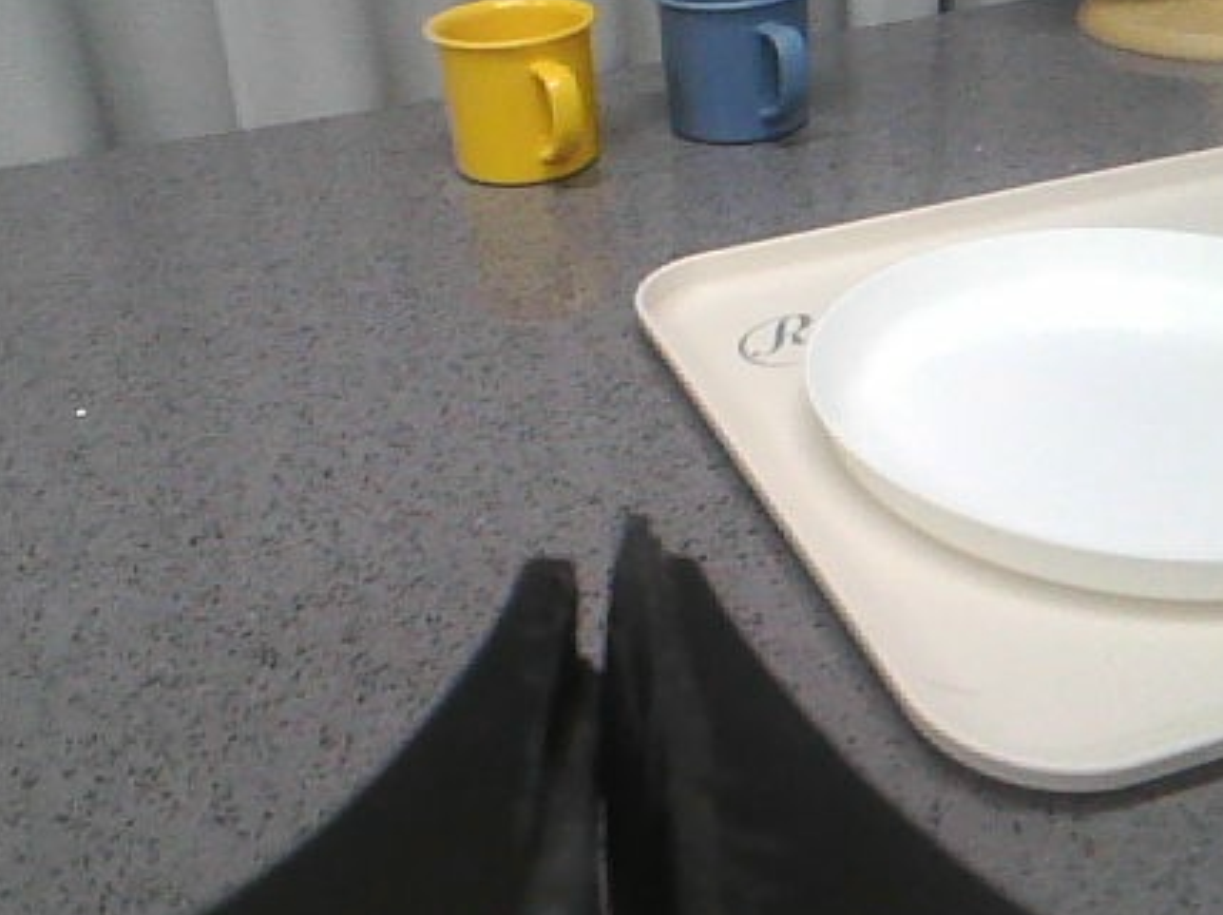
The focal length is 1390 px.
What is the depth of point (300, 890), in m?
0.069
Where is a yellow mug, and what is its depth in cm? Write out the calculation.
Position in the image: (517, 52)
Edges: (445, 92), (593, 87)
Size in the image = sqrt((593 - 445)^2 + (92 - 87)^2) = 148 px
Real size ≈ 6.7 cm
Depth = focal length * real size / size in the image = 1390 * 6.7 / 148 = 62.9 cm
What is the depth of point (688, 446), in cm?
42.2
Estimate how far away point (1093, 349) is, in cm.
44.4
